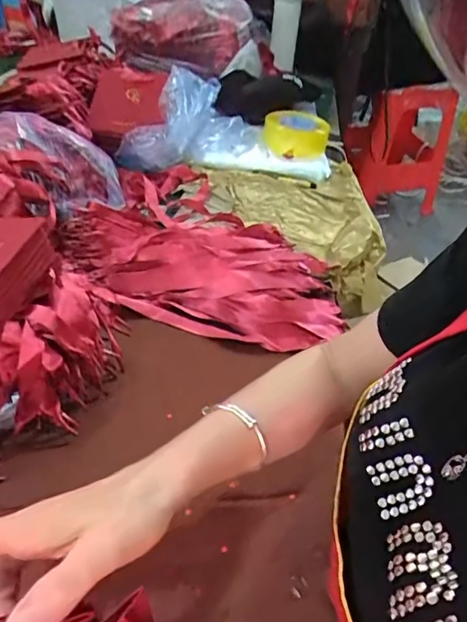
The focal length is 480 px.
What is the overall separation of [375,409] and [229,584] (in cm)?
21.6

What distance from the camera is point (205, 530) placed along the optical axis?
0.408 metres

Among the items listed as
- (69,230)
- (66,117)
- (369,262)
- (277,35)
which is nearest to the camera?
(69,230)

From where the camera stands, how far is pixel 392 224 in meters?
2.208

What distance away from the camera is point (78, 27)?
1.545 metres

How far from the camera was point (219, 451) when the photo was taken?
31.5 cm

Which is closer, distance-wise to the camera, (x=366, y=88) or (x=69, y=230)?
(x=69, y=230)

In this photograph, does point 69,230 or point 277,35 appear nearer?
point 69,230

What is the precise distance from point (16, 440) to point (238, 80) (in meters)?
0.954

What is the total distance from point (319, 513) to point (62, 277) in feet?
1.159

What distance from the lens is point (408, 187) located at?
197.7 centimetres

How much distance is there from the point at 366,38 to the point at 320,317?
1.043m

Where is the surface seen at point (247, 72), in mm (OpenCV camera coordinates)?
(35, -553, 1157)

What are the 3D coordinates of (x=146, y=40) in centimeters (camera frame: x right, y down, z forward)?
(-19.4, -61.0, 114.2)

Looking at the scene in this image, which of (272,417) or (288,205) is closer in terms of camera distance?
(272,417)

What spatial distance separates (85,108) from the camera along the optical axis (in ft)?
2.847

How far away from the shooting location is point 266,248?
703 mm

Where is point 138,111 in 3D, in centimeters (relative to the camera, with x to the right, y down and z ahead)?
(-17.7, -37.3, 94.2)

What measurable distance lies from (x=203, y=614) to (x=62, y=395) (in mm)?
250

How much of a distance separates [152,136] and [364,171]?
50.91 inches

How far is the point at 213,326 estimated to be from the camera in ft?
1.998

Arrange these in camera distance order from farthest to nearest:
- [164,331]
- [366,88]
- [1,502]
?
[366,88]
[164,331]
[1,502]

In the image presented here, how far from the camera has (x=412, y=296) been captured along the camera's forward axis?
33.9 cm
